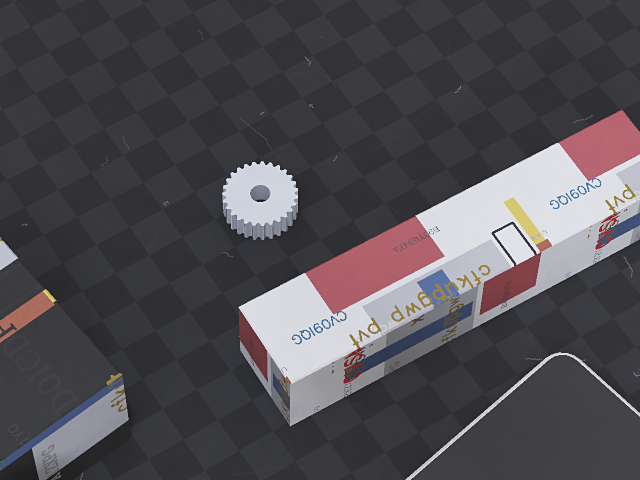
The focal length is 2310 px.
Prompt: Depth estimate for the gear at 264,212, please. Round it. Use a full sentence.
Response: The estimated depth of the gear at 264,212 from the camera is 105 cm.

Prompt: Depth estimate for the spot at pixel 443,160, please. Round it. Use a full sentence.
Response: The estimated depth of the spot at pixel 443,160 from the camera is 108 cm.

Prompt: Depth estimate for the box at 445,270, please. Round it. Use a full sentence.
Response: The estimated depth of the box at 445,270 from the camera is 100 cm.

